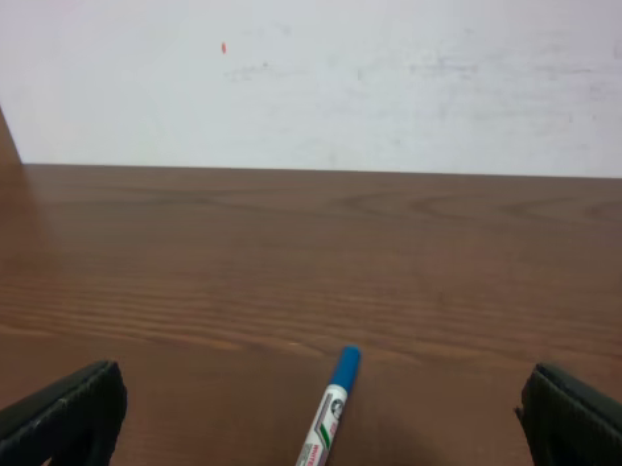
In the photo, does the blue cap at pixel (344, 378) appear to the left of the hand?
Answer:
no
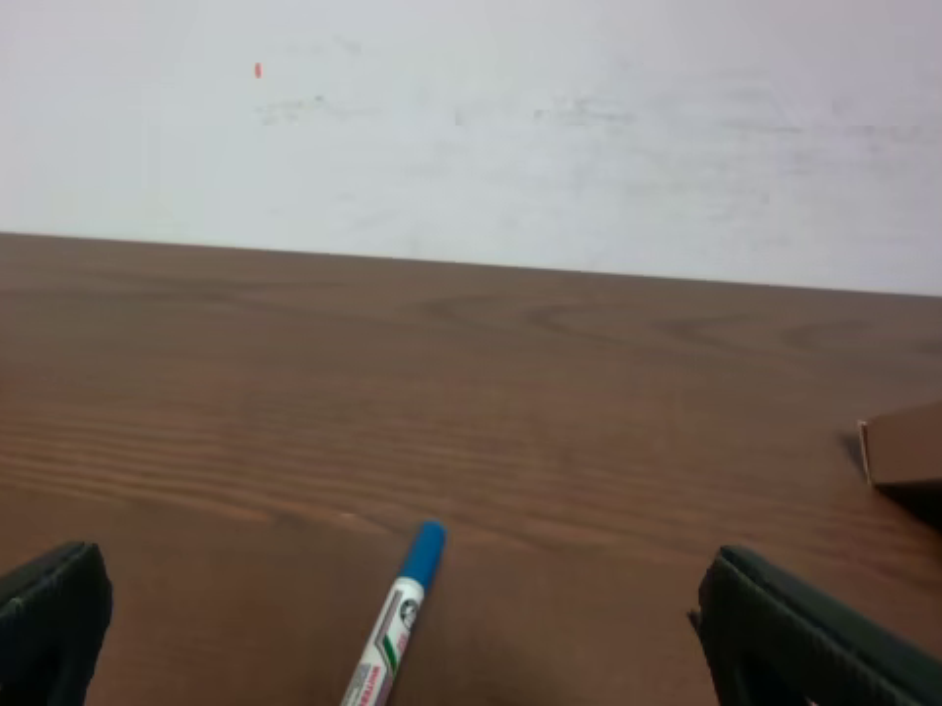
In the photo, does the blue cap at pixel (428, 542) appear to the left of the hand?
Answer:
no
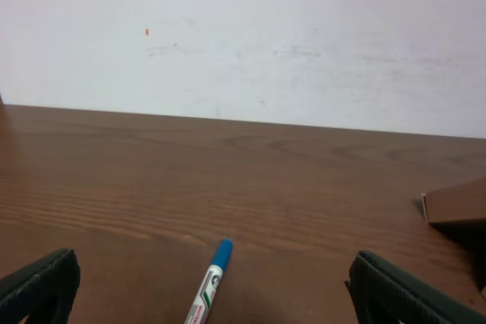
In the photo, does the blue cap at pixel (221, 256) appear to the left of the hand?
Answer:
no
